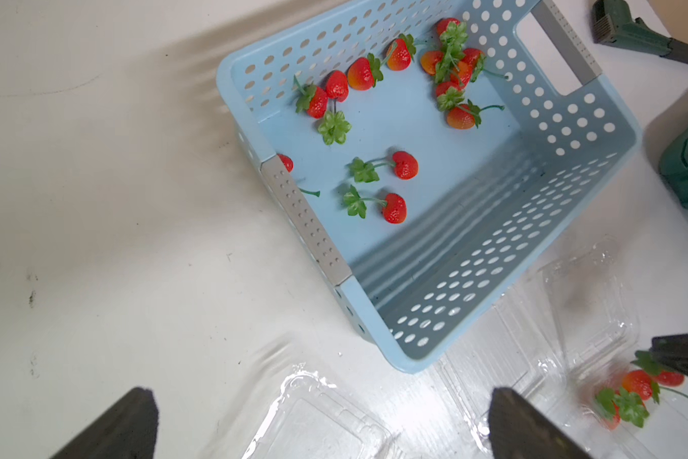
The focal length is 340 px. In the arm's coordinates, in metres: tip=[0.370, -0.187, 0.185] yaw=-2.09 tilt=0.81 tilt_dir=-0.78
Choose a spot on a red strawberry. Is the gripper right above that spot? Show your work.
Red strawberry: at (336, 84)
Spot straight below the gripper: (262, 356)
Gap right in the picture ≈ 0.051 m
Gap up in the picture ≈ 0.208 m
Picture right, in the arm's axes = (cos(yaw), sin(yaw)) = (cos(-2.09), sin(-2.09)) = (-0.496, -0.868)
Picture up, in the arm's axes = (-sin(yaw), cos(yaw)) = (0.868, -0.496)
Move = gap right × picture right + gap up × picture up = 0.051 × (-0.496, -0.868) + 0.208 × (0.868, -0.496) = (0.155, -0.147) m
New position = tip + move = (0.370, -0.187) + (0.155, -0.147) = (0.525, -0.334) m
Distance to move = √(0.155² + (-0.147)²) = 0.214 m
Lined up (within 0.02 m)? 0.214 ≥ 0.02, so no
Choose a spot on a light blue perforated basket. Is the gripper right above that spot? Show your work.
Light blue perforated basket: at (509, 178)
Spot straight below the gripper: (262, 356)
Gap right in the picture ≈ 0.237 m
Gap up in the picture ≈ 0.152 m
Picture right, in the arm's axes = (cos(yaw), sin(yaw)) = (cos(-2.09), sin(-2.09)) = (-0.496, -0.868)
Picture up, in the arm's axes = (-sin(yaw), cos(yaw)) = (0.868, -0.496)
Move = gap right × picture right + gap up × picture up = 0.237 × (-0.496, -0.868) + 0.152 × (0.868, -0.496) = (0.014, -0.281) m
New position = tip + move = (0.370, -0.187) + (0.014, -0.281) = (0.384, -0.468) m
Distance to move = √(0.014² + (-0.281)²) = 0.281 m
Lined up (within 0.02 m)? 0.281 ≥ 0.02, so no
